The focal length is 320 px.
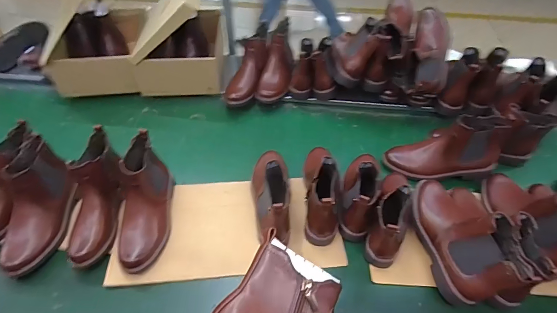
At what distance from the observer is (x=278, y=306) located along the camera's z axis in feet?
1.115

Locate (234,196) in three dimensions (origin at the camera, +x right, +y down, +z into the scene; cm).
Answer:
(-11.2, 10.1, 79.9)

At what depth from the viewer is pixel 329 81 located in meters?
1.004

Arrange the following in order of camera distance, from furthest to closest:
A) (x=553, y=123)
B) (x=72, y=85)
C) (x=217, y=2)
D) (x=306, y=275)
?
(x=217, y=2), (x=72, y=85), (x=553, y=123), (x=306, y=275)

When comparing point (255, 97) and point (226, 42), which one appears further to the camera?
point (226, 42)

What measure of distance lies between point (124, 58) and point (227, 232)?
64.6cm

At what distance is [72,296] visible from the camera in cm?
67.4

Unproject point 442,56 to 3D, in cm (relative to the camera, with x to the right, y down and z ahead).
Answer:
(47.8, -29.1, 93.0)

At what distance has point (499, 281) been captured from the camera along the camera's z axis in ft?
1.826

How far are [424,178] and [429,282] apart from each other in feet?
0.820

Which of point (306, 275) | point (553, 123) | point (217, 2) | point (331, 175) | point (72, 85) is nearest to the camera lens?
point (306, 275)

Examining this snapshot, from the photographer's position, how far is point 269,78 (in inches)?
41.48

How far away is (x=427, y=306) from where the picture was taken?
64.4 cm

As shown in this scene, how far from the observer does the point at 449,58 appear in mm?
1002

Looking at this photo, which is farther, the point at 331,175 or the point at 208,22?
the point at 208,22

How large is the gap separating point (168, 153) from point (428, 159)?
709mm

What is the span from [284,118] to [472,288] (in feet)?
2.165

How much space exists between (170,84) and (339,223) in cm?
73.0

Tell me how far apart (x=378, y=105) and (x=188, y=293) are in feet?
2.603

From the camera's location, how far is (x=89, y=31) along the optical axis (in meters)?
1.122

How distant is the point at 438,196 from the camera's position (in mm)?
742

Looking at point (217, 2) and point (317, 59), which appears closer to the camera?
point (317, 59)

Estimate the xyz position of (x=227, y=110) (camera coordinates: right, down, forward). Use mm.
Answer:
(-171, -155, 1068)
